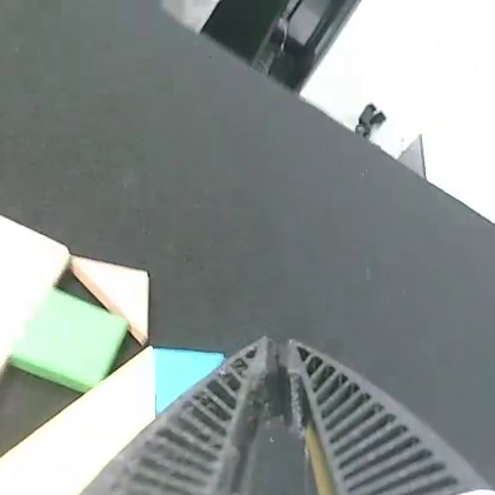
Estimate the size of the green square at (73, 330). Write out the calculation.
Physical size ≈ 3.6 cm
Edges: (53, 380), (86, 302)
Apparent size = √((86 - 53)² + (380 - 302)²) = 85 px
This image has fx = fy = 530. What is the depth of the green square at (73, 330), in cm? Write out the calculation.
Depth = focal length × physical size / apparent size = 530 × 3.6 / 85 = 22.4 cm
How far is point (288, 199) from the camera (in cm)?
36.5
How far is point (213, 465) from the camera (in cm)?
8.7
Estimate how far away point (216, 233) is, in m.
0.310
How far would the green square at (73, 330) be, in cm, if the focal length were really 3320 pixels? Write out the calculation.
Depth = focal length × physical size / apparent size = 3320 × 3.6 / 85 = 140.6 cm
